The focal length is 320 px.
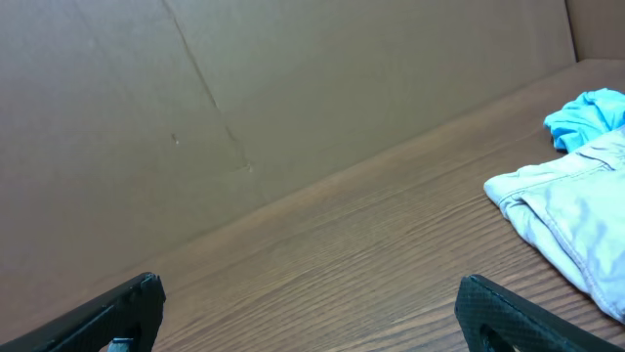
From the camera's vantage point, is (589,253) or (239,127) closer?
(589,253)

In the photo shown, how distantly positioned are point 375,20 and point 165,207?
0.55 m

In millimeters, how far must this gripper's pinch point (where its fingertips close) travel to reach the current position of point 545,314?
58

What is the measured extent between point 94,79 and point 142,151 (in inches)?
5.73

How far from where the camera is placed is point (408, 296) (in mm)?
314

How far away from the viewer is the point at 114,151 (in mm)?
601

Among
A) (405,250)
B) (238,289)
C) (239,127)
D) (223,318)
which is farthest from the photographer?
(239,127)

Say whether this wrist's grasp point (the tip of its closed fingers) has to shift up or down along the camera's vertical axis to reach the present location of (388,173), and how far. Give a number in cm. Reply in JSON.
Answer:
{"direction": "up", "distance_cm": 3.7}

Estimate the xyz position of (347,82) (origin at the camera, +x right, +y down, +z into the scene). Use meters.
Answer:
(0.071, -0.174, 0.599)

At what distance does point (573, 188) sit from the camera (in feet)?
0.97

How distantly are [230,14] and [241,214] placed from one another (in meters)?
0.38

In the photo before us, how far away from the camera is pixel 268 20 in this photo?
552 millimetres

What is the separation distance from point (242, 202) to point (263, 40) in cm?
31.8

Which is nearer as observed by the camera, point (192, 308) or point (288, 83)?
point (192, 308)

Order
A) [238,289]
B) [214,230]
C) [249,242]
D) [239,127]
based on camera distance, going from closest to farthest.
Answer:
[238,289] → [249,242] → [239,127] → [214,230]

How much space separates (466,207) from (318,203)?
0.25m

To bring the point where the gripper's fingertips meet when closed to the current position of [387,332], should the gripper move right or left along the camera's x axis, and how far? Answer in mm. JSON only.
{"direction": "right", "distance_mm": 71}

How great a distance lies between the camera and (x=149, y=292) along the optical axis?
8.8cm

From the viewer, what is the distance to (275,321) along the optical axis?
0.36m

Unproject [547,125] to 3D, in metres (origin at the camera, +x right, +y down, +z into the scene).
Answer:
(0.311, -0.064, 0.411)

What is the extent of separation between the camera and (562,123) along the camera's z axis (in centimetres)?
39.6

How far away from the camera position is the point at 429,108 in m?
0.63

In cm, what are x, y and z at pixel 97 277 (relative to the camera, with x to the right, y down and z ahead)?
(-46.6, 22.4, 68.8)

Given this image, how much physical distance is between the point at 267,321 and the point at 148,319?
1.021 feet

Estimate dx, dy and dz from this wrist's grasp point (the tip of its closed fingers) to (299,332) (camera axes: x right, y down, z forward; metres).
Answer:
(-0.011, 0.132, 0.238)

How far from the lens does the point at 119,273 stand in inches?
27.03

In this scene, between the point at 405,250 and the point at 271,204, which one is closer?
the point at 405,250
